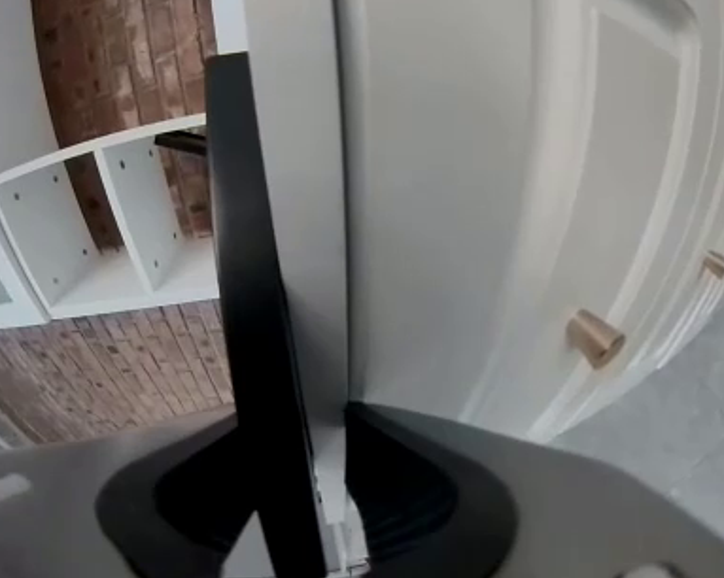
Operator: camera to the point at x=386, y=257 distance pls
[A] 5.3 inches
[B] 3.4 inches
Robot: B
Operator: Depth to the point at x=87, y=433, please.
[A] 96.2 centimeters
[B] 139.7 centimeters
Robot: A
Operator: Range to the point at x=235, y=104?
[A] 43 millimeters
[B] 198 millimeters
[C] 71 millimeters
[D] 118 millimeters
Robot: C
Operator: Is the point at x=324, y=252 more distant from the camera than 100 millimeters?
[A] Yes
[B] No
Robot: B
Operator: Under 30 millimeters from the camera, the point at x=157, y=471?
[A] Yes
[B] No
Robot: B
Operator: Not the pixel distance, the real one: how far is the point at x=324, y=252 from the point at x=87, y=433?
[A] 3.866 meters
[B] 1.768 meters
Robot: B
